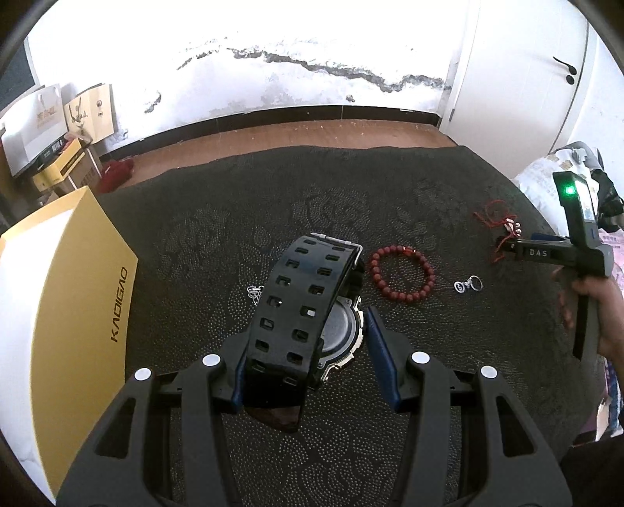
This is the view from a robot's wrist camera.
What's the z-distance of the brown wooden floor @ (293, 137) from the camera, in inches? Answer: Roughly 48.3 inches from the viewpoint.
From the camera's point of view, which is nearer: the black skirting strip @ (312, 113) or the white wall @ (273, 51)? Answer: The white wall is the nearer one.
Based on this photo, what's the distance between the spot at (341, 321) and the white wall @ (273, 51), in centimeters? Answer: Looks like 142.7 centimeters.
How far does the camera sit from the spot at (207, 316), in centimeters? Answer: It's 18.7 centimeters away.
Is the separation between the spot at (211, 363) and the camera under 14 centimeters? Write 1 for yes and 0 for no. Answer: 1
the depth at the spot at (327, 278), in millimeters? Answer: 89 millimeters or so.
